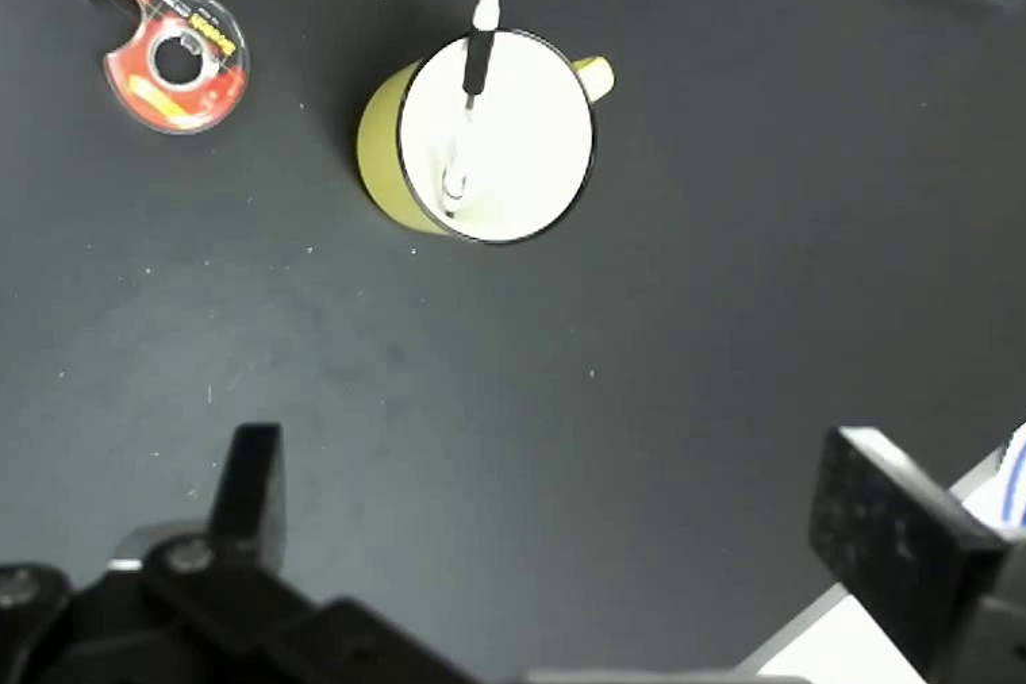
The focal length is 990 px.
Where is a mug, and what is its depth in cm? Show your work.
Pixel: (518, 142)
Edges: (370, 102), (591, 164)
Apparent span = √((591 - 370)² + (164 - 102)²) = 230 px
Physical span ≈ 11.0 cm
Depth = focal length × physical span / apparent span = 990 × 11.0 / 230 = 47.3 cm
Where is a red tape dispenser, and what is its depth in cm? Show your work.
Pixel: (187, 20)
Edges: (104, 58), (225, 9)
Apparent span = √((225 - 104)² + (58 - 9)²) = 131 px
Physical span ≈ 6.0 cm
Depth = focal length × physical span / apparent span = 990 × 6.0 / 131 = 45.3 cm
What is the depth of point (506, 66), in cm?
44.0
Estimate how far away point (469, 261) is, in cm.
53.7
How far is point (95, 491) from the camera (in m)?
0.494
